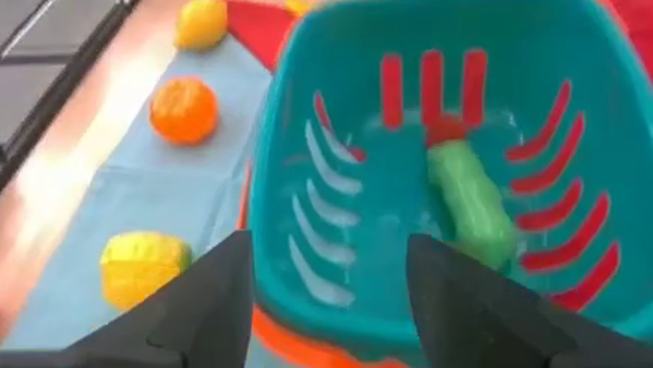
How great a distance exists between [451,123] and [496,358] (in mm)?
277

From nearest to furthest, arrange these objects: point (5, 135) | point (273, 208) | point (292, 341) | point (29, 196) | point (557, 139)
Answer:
point (292, 341)
point (273, 208)
point (557, 139)
point (29, 196)
point (5, 135)

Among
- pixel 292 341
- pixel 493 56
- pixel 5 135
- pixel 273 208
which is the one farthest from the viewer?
pixel 5 135

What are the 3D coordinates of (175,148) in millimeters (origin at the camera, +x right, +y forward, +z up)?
(-118, 373, 28)

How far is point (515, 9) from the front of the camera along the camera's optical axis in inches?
11.55

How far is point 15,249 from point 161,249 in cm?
14.9

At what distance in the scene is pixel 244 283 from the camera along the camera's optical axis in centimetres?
9.7

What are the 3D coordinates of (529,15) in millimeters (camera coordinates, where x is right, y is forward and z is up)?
(116, 290, 97)

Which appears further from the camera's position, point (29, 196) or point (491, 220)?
point (29, 196)

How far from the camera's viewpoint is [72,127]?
417 mm

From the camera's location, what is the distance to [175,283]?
7.9cm

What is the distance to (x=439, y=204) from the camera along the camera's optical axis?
0.301 m

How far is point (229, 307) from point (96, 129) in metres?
0.381

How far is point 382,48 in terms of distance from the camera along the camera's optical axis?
32.5 cm

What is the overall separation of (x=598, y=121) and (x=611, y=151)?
2.2 centimetres

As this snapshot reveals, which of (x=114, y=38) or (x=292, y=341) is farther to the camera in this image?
(x=114, y=38)

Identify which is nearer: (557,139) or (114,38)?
(557,139)

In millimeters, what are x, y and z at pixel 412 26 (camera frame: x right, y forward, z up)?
(54, 314, 100)

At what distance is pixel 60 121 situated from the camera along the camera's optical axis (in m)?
0.426

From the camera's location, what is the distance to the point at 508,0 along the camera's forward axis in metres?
0.292

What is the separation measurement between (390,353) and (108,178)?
282 millimetres

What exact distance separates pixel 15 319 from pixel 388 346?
25.9 cm

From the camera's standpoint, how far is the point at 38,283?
0.313 metres
